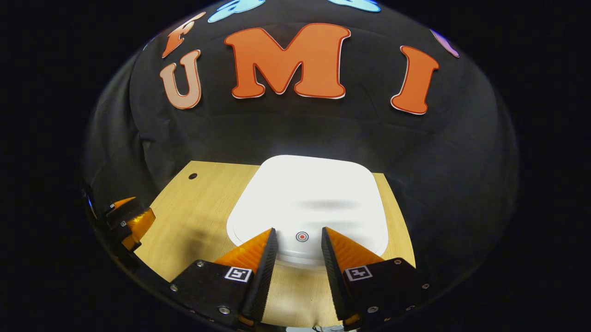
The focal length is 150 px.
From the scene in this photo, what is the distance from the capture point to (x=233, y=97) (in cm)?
39.0

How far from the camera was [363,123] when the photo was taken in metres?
0.422

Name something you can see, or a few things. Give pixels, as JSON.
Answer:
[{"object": "white bin lid", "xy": [307, 203]}]

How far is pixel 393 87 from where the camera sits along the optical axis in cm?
29.4

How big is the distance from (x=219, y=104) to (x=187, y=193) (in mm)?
464

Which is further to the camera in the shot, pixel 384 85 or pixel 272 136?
pixel 272 136

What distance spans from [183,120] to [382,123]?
79.1 centimetres

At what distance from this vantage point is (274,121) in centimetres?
45.5

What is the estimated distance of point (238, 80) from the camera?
338 millimetres

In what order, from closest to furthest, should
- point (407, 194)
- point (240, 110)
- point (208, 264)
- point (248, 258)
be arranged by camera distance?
1. point (208, 264)
2. point (248, 258)
3. point (240, 110)
4. point (407, 194)

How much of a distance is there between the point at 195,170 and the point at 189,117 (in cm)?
33.2

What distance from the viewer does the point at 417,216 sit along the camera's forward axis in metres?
0.574

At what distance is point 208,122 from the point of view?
48.2 cm

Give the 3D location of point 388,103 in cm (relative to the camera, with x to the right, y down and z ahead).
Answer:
(27.8, -23.1, 34.2)

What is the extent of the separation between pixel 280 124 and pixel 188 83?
41.4cm

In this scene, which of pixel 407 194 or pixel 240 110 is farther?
pixel 407 194

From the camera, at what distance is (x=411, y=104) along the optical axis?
0.318m

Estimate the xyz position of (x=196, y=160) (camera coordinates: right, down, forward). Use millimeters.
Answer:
(-569, -63, 699)
